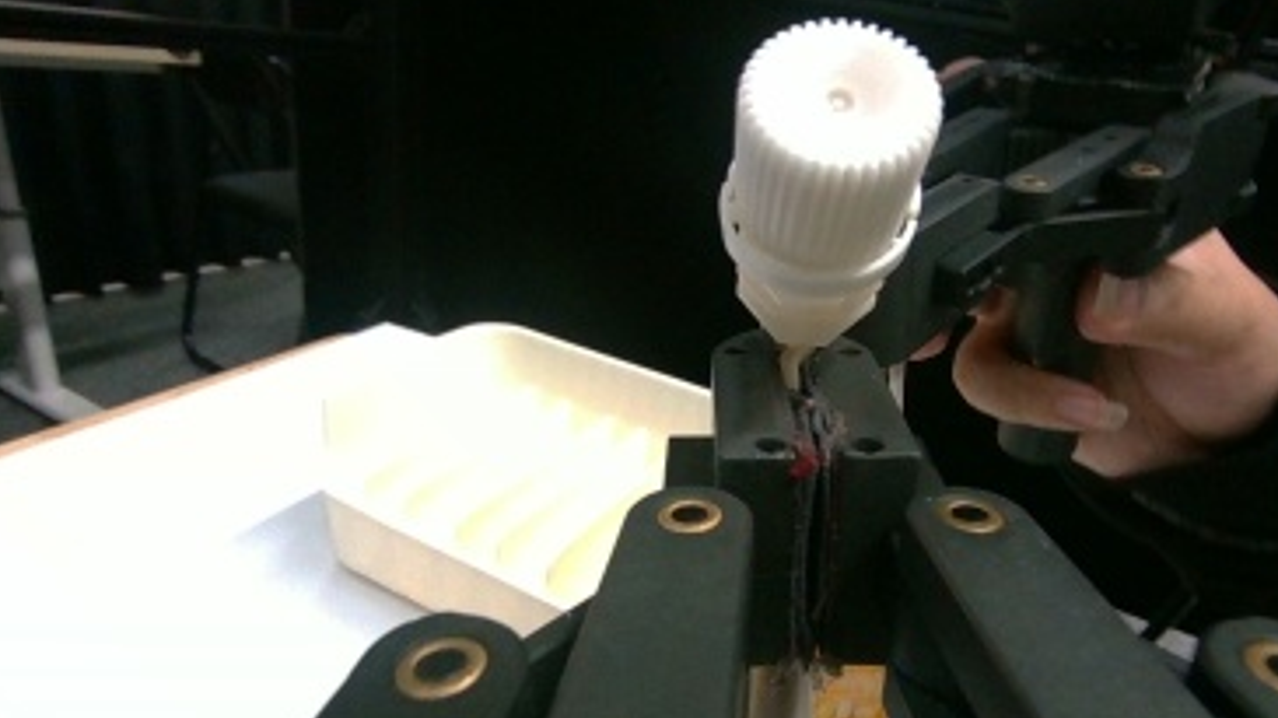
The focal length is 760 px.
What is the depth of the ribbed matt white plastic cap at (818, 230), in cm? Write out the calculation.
True size ~ 3.6 cm
Edge pixels: (800, 343), (853, 22)
Size in the image = sqrt((853 - 800)**2 + (343 - 22)**2) = 325 px
Depth = focal length * true size / size in the image = 760 * 3.6 / 325 = 8.4 cm
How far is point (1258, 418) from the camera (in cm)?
21.9
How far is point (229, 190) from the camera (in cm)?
162.3
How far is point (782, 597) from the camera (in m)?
0.084
